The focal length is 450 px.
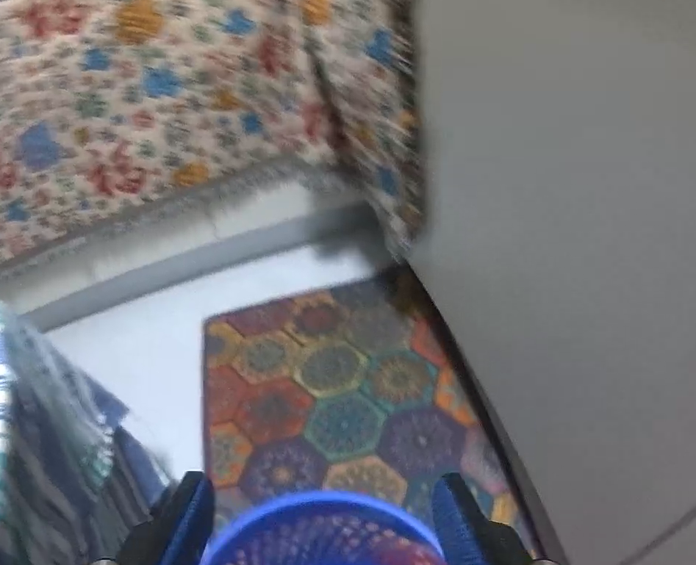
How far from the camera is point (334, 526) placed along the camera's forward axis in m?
0.41

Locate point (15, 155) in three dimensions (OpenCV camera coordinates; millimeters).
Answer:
(-635, -285, 688)

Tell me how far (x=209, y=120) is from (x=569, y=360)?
0.73 metres

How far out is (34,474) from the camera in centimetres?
25.1

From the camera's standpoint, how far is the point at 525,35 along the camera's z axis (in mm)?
311

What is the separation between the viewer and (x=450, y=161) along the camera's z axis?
54.2 centimetres

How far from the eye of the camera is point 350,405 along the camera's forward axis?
29.36 inches

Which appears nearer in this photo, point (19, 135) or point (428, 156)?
point (428, 156)

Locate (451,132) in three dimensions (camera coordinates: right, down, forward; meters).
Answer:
(0.123, -0.182, 0.511)

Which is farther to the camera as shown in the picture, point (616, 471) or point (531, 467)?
point (531, 467)

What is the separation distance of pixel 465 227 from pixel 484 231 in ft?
0.17

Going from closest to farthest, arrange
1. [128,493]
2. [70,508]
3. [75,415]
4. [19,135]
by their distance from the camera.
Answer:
[70,508]
[75,415]
[128,493]
[19,135]

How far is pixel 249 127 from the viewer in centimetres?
83.6

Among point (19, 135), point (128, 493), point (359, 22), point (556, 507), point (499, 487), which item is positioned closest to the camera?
point (556, 507)

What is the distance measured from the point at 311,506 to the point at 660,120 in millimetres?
415

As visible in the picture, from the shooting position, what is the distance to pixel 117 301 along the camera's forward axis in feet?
3.36

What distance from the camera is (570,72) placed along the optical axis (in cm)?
27.7

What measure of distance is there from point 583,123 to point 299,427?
621 millimetres

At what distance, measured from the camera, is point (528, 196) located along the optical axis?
393 millimetres

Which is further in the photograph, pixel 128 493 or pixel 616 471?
pixel 128 493

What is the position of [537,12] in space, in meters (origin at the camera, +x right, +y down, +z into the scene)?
(0.146, -0.216, 0.282)

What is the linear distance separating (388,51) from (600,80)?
0.34 m

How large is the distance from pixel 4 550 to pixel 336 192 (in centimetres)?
93.5
